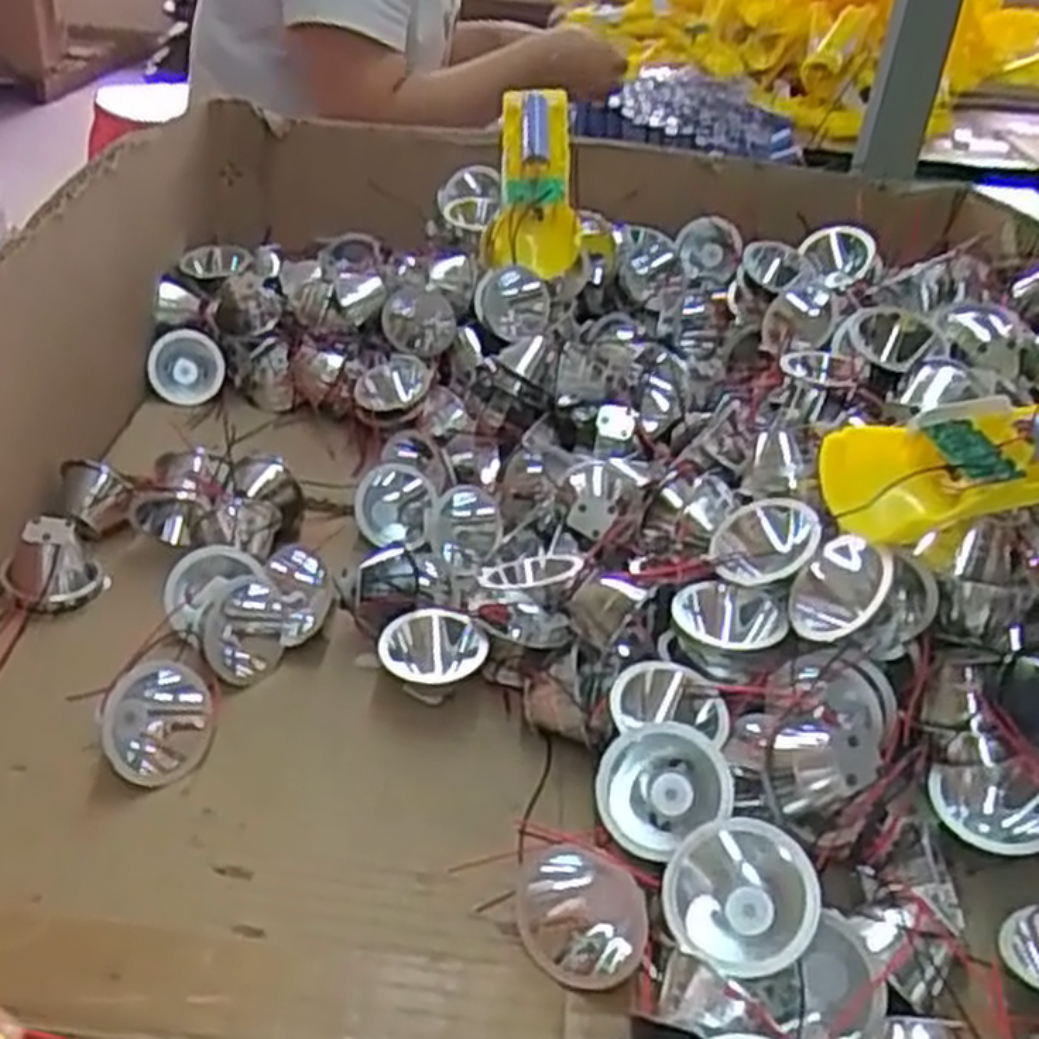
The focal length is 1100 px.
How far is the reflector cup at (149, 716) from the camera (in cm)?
41.9
